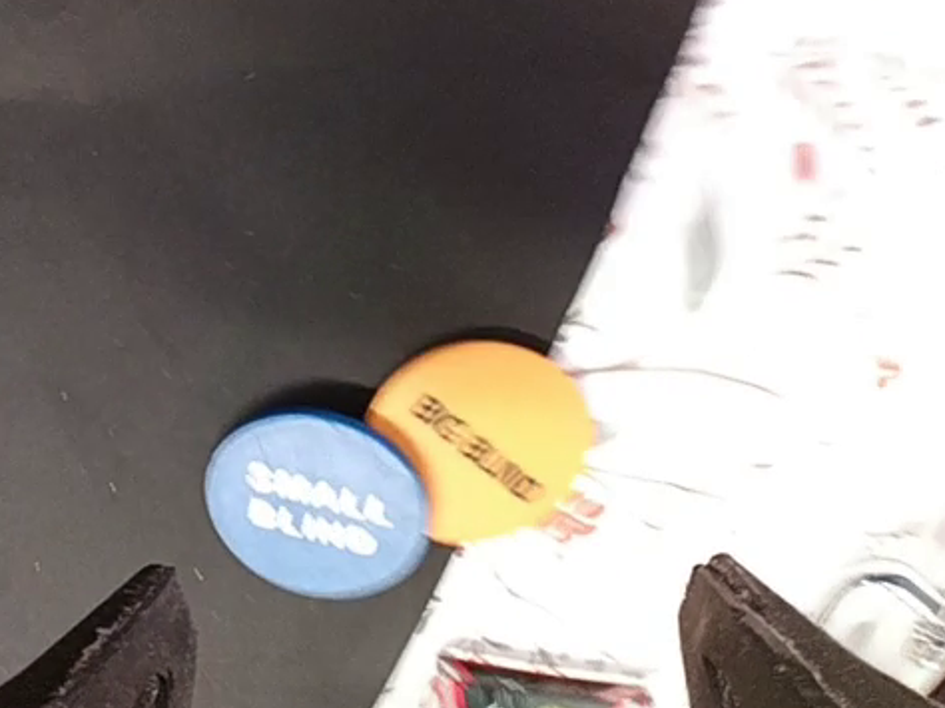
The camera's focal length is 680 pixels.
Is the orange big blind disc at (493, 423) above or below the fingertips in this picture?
above
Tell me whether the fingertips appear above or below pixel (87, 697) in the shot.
above
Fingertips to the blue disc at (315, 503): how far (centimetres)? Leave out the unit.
4.9
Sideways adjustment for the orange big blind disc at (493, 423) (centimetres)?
1.2 right
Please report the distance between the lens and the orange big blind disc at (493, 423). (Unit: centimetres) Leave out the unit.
13.5
